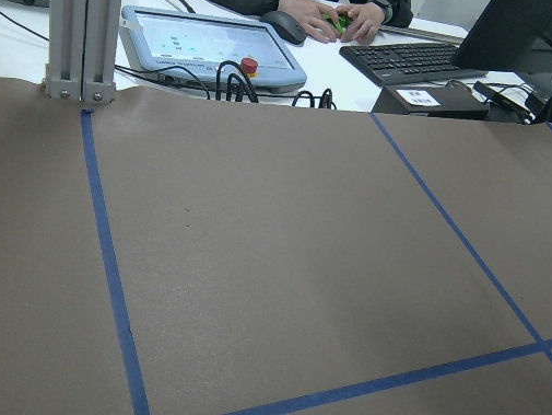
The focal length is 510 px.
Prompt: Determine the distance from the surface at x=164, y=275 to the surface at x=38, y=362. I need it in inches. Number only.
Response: 4.6

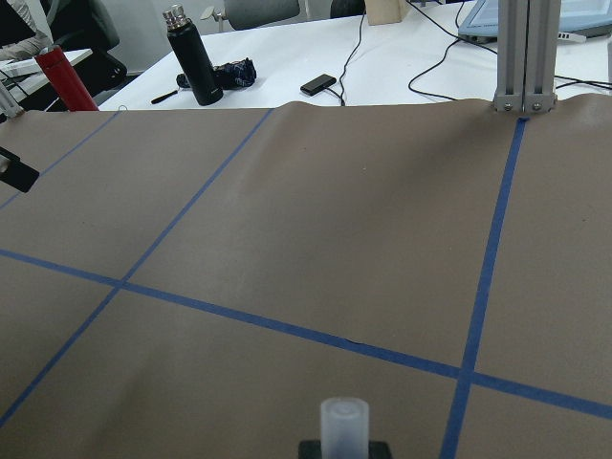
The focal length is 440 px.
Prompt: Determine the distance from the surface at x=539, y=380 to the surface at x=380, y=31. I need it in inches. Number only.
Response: 41.4

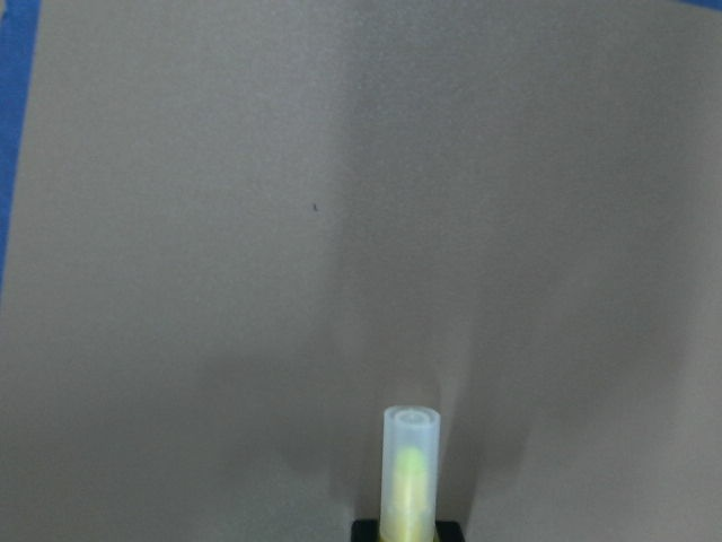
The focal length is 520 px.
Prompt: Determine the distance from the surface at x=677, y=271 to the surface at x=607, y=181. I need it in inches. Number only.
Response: 1.3

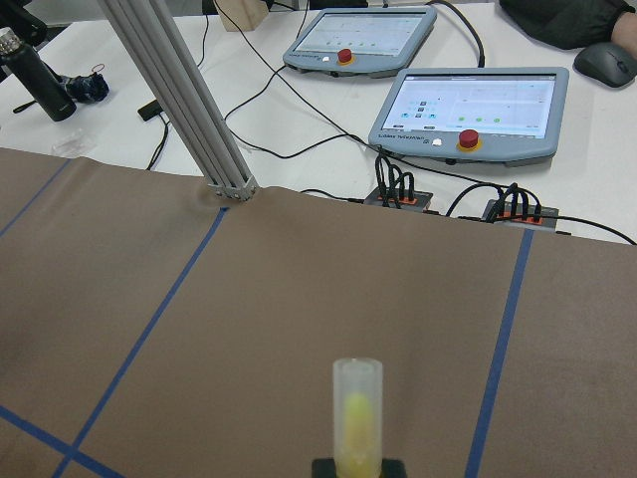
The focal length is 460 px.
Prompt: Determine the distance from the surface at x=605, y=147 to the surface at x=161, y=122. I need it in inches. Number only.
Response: 34.8

